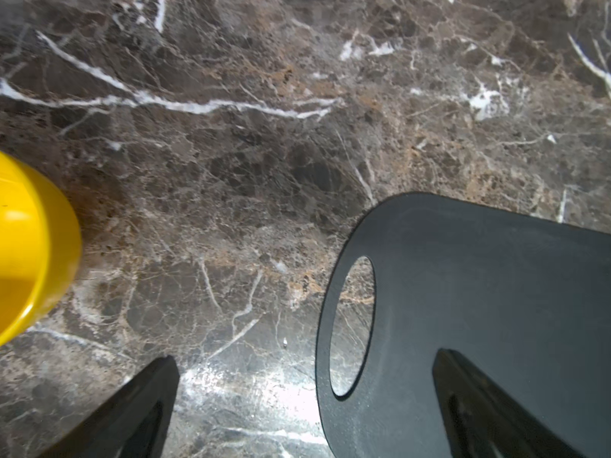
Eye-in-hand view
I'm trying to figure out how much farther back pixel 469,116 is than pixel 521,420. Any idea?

14.8 cm

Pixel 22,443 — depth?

17.8 cm

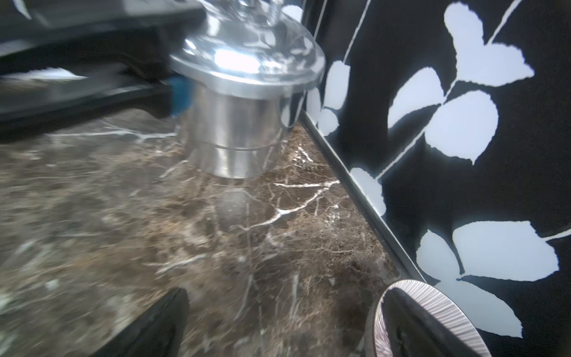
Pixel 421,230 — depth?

29.8 cm

